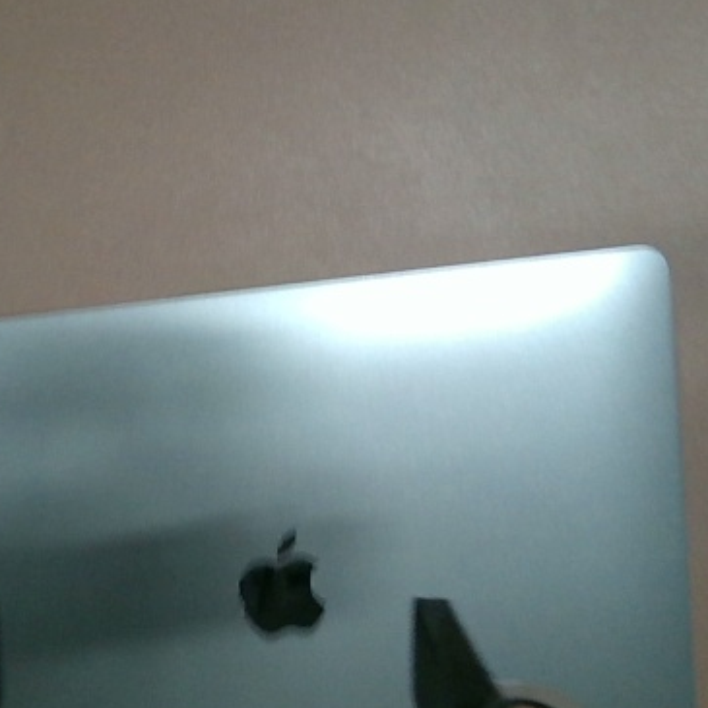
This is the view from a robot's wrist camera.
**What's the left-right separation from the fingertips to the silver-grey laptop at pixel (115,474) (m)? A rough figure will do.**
left: 0.04

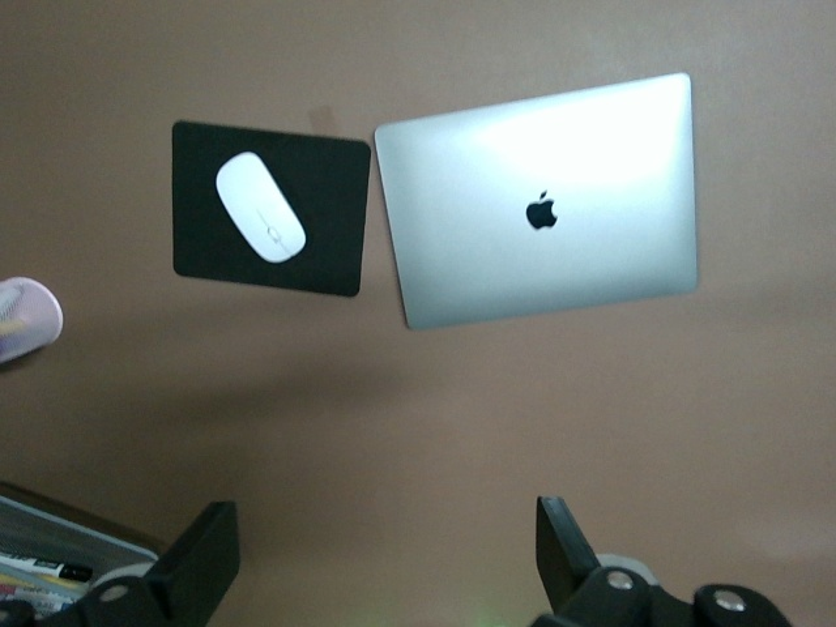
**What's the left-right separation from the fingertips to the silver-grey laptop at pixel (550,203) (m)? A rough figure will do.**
right: 0.14

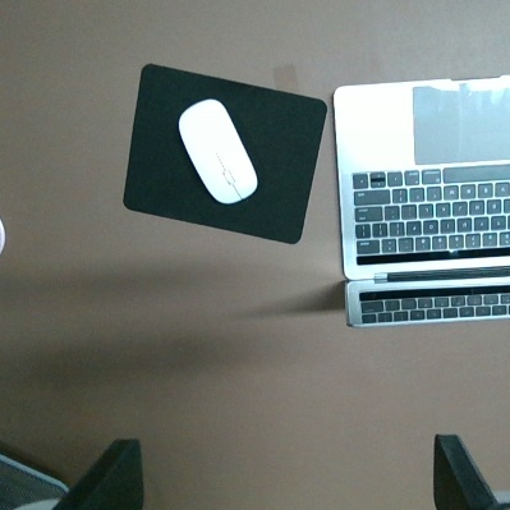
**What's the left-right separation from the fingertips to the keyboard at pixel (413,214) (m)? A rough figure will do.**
right: 0.11

